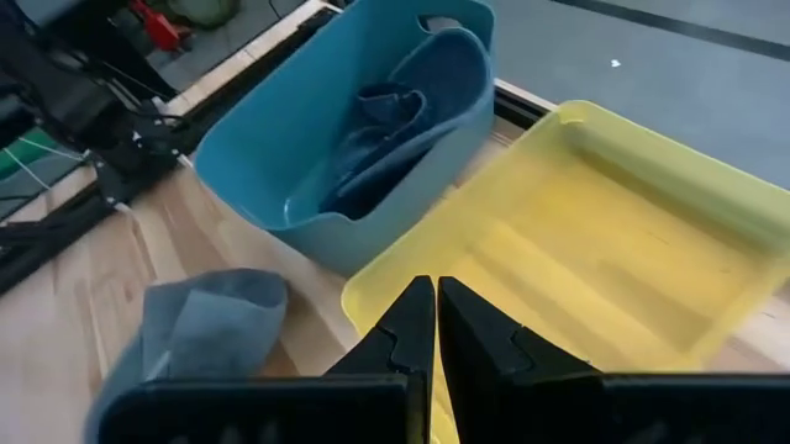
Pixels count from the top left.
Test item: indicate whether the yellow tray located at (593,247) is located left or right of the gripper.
right

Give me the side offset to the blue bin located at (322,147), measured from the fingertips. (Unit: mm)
102 mm left

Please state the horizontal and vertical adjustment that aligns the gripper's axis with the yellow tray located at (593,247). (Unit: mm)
145 mm right, then 77 mm down

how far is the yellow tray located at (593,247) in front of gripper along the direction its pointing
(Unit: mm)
about 200 mm

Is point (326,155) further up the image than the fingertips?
yes

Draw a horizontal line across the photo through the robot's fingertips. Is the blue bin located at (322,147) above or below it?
above

